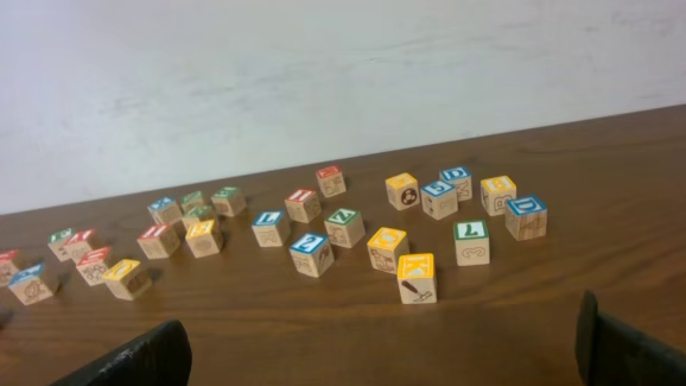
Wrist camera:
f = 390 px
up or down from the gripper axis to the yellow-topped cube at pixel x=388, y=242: Down.
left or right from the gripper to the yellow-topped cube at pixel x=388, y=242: Right.
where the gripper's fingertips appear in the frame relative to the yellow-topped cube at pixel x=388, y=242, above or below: Below.
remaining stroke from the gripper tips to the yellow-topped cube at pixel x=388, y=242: 246 millimetres.
